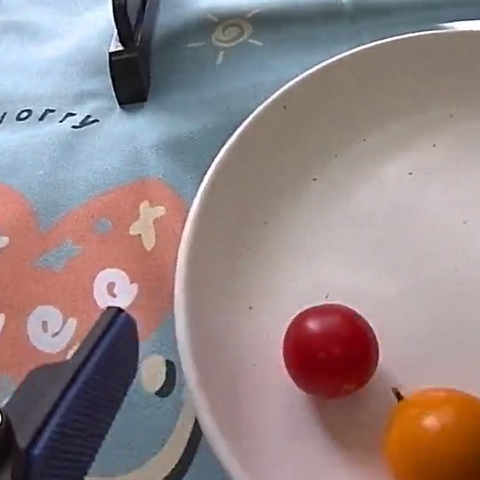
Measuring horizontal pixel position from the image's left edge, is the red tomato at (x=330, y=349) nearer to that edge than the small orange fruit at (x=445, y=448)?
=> yes
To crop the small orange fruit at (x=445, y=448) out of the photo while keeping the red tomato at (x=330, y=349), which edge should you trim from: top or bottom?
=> bottom
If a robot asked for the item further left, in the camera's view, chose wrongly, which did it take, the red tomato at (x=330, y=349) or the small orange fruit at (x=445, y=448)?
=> the small orange fruit
